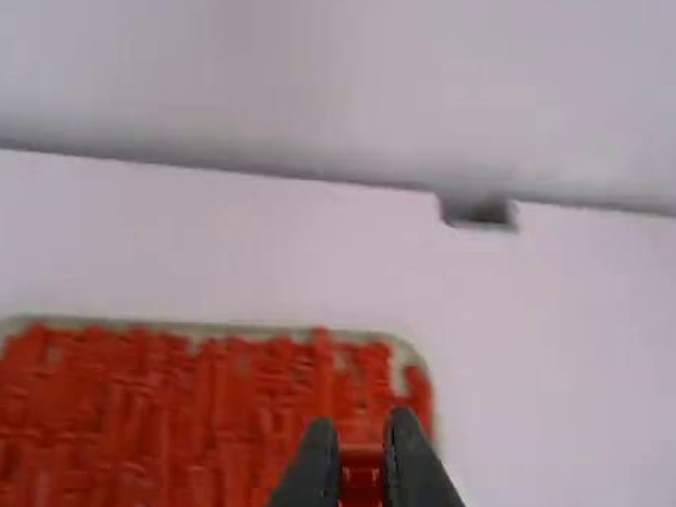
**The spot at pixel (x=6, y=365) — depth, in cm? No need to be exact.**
31 cm

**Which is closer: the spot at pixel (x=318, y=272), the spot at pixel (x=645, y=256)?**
the spot at pixel (x=318, y=272)

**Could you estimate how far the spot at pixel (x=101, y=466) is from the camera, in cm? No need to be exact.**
29 cm

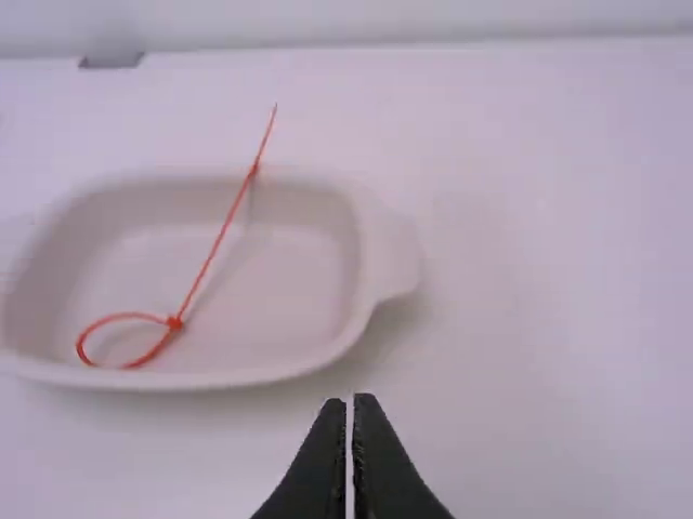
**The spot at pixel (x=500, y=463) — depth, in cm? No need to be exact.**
19 cm

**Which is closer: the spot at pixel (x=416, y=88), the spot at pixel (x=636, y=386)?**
the spot at pixel (x=636, y=386)

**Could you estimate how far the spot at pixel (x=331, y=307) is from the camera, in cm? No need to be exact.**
24 cm

